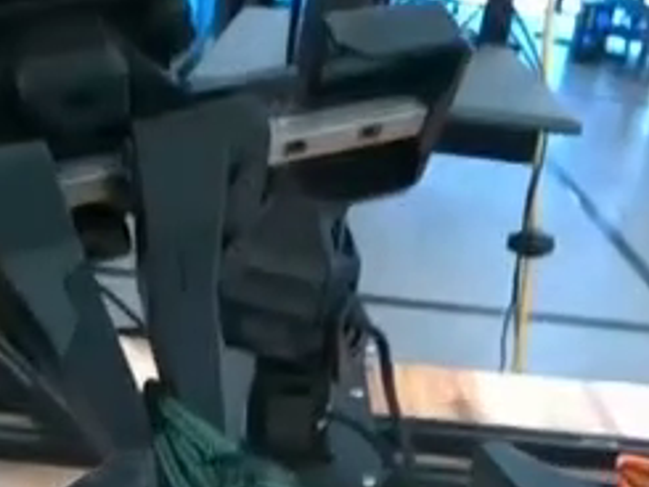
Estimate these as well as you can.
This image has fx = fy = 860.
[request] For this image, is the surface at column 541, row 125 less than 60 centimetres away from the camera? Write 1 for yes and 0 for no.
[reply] 0
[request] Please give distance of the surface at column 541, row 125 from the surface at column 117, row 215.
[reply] 892 millimetres.
